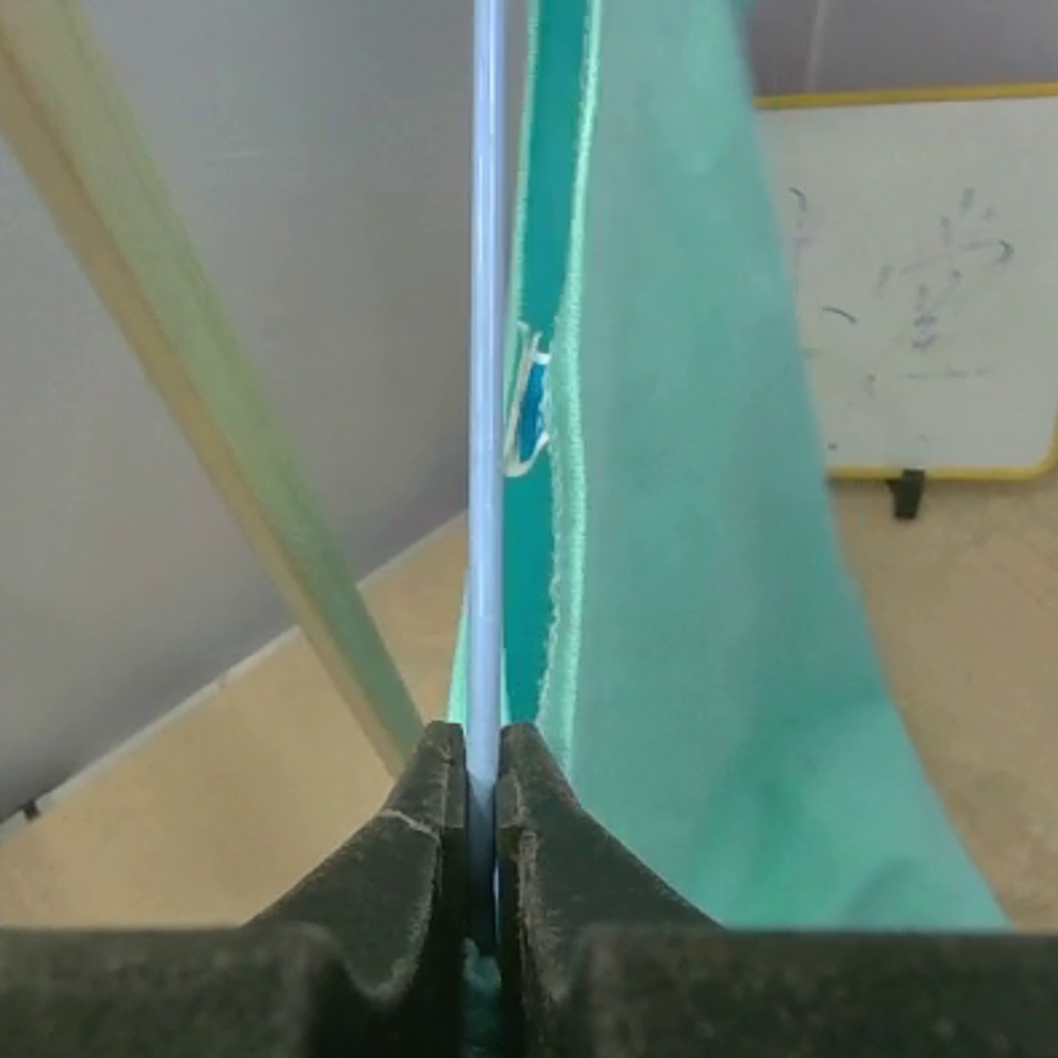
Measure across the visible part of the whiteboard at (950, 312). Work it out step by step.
Real size ≈ 21.0 cm
Edge pixels: (940, 95), (958, 475)
Size in the image = √((958 − 940)² + (475 − 95)²) = 380 px
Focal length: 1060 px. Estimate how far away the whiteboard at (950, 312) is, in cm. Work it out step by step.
Distance from the camera = focal length × real size / size in the image = 1060 × 21.0 / 380 = 58.6 cm
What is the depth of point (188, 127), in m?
0.465
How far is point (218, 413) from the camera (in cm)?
25.3
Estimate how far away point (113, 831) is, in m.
0.613
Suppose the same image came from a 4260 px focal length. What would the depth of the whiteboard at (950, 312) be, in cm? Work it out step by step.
Distance from the camera = focal length × real size / size in the image = 4260 × 21.0 / 380 = 235.4 cm
